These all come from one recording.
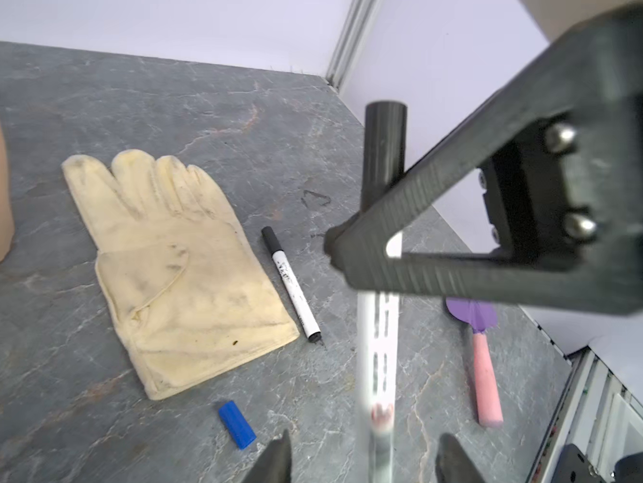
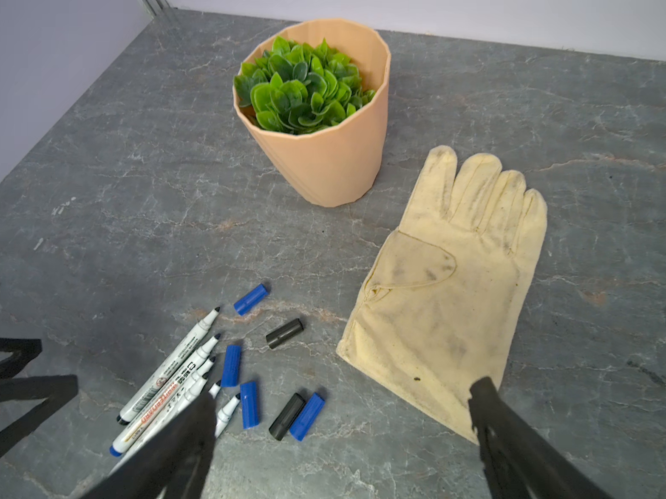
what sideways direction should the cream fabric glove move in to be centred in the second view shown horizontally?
Left
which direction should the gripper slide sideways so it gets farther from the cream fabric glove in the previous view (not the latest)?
Right
